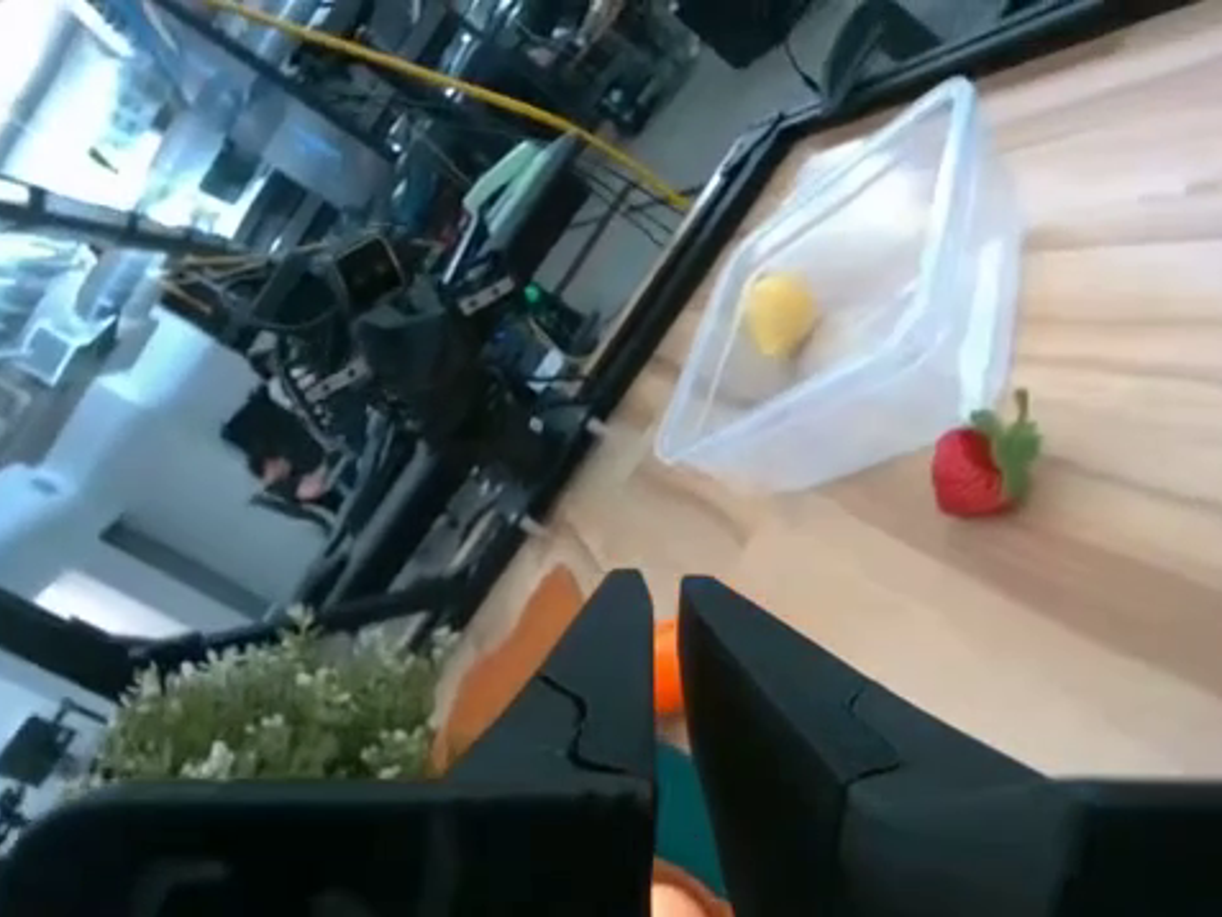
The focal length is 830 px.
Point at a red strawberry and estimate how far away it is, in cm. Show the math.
Position in the image: (985, 459)
Edges: (969, 425), (1012, 506)
Size in the image = √((1012 − 969)² + (506 − 425)²) = 92 px
Real size ≈ 3.2 cm
Depth = focal length × real size / size in the image = 830 × 3.2 / 92 = 28.9 cm
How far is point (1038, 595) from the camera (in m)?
0.268
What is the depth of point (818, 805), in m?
0.062
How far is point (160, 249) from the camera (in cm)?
375.9
